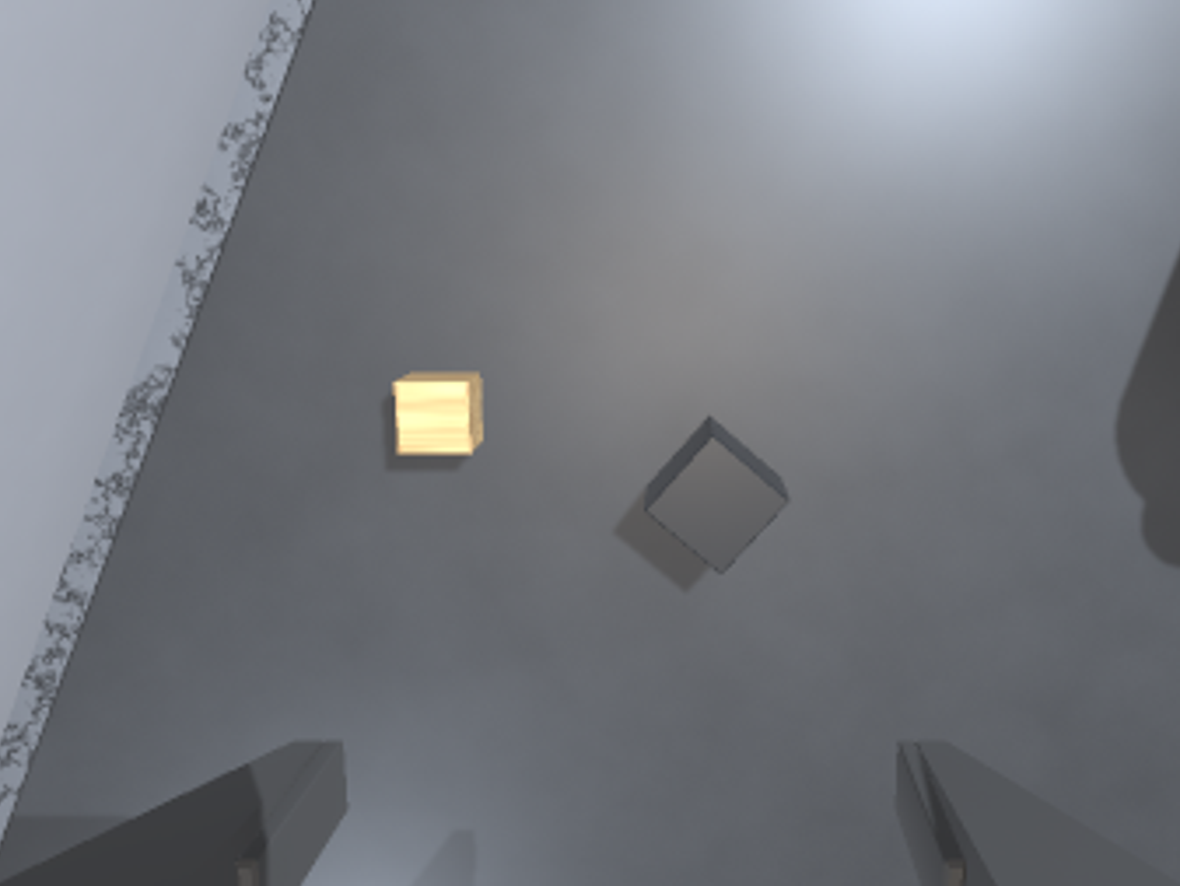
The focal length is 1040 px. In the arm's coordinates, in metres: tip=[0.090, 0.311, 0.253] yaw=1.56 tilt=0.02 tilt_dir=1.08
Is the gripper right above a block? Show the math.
Block: pixel (716, 495)
Spot straight below the gripper: (659, 415)
Gap right in the image ~ 0.019 m
Gap up in the image ~ -0.021 m
Image right, in the arm's axes = (cos(yaw), sin(yaw)) = (cos(1.56), sin(1.56)) = (0.011, 1.000)
Image up, in the arm's axes = (-sin(yaw), cos(yaw)) = (-1.000, 0.011)
Move = gap right * image right + gap up * image up = 0.019 * (0.011, 1.000) + (-0.021) * (-1.000, 0.011) = (0.021, 0.019) m
New position = tip + move = (0.090, 0.311) + (0.021, 0.019) = (0.111, 0.330) m
Distance to move = sqrt(0.021**2 + 0.019**2) = 0.028 m
Lined up (within 0.02 m)? 0.028 >= 0.02, so no
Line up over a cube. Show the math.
Cube: pixel (439, 414)
Spot straight below the gripper: (659, 415)
Gap right in the image ~ -0.075 m
Gap up in the image ~ 0.005 m
Image right, in the arm's axes = (cos(yaw), sin(yaw)) = (cos(1.56), sin(1.56)) = (0.011, 1.000)
Image up, in the arm's axes = (-sin(yaw), cos(yaw)) = (-1.000, 0.011)
Move = gap right * image right + gap up * image up = -0.075 * (0.011, 1.000) + 0.005 * (-1.000, 0.011) = (-0.006, -0.075) m
New position = tip + move = (0.090, 0.311) + (-0.006, -0.075) = (0.084, 0.236) m
Distance to move = sqrt((-0.006)**2 + (-0.075)**2) = 0.075 m
Lined up to begin with (within 0.02 m)? 0.075 >= 0.02, so no
